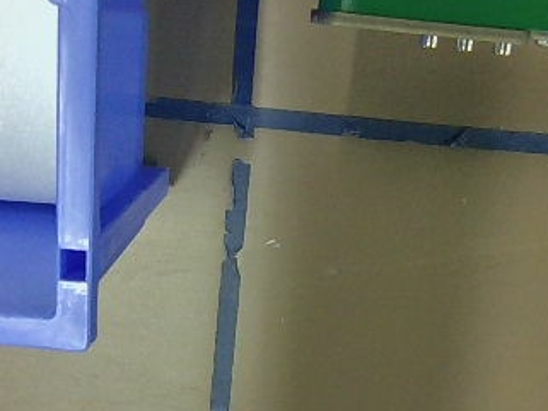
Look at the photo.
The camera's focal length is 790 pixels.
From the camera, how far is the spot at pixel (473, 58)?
36.1 centimeters

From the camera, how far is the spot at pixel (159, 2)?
36.4 centimeters

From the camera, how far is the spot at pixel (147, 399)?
41.2 centimeters

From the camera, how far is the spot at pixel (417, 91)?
36.6 centimeters

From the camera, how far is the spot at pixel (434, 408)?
40.3 centimeters

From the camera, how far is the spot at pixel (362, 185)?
37.8 centimeters

